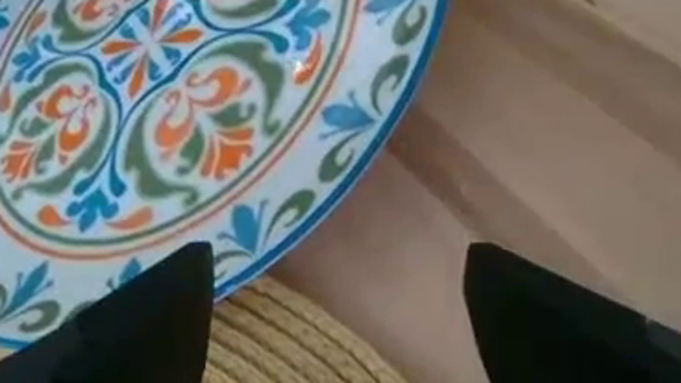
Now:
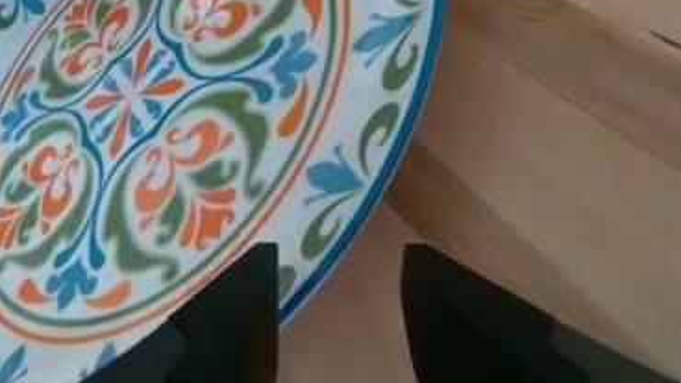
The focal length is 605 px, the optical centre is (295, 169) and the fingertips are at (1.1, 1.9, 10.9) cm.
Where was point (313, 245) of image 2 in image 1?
[330, 171]
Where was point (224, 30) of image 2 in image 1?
out of view
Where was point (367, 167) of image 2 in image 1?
[379, 107]
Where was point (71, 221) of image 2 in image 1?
[89, 154]
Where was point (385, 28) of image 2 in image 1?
out of view
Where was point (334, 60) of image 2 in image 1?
[346, 18]
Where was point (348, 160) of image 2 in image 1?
[361, 102]
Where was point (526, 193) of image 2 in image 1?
[511, 147]
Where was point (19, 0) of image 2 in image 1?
out of view
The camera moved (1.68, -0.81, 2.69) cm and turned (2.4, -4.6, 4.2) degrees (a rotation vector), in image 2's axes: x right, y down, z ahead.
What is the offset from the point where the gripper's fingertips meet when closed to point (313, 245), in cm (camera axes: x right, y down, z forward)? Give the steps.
Same point in image 1: (330, 171)
Lens distortion: small
Corrected for the turn = (330, 171) rotated by (-2.4, 4.6, -4.2) degrees = (380, 192)
Parallax in x = 380 - 313 = 67 px
Pixels from centre = 380 - 295 = 85 px
Depth = (focal length · move right - pixels from centre · move ahead) / parallax = (605 · 1.68 - 85 · 2.69) / 67 = (1016.4 - 228.65) / 67 = 787.75 / 67 = 11.8 cm
Right of the camera = (x - centre x) · depth / focal length = (313 - 295) · 11.8 / 605 = 0.4 cm
Down from the camera = (y - centre y) · depth / focal length = (245 - 169) · 11.8 / 605 = 1.5 cm
From the fingertips = (right, down, depth) - fingertips = (0.4, 1.5, 11.8) - (1.1, 1.9, 10.9) = (-0.7, -0.4, 0.9) cm
Between the fingers? maybe
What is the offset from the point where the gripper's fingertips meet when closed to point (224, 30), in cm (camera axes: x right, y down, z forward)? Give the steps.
Same point in image 1: out of view, so can't triangulate
Depth ≈ 17.2 cm
Right of the camera = (x - centre x) · depth / focal length = (224 - 295) · 17.2 / 605 = -2.0 cm
Down from the camera = (y - centre y) · depth / focal length = (30 - 169) · 17.2 / 605 = -4.0 cm
From the fingertips = (right, down, depth) - fingertips = (-2.0, -4.0, 17.2) - (1.1, 1.9, 10.9) = (-3.1, -5.9, 6.3) cm
Between the fingers? no
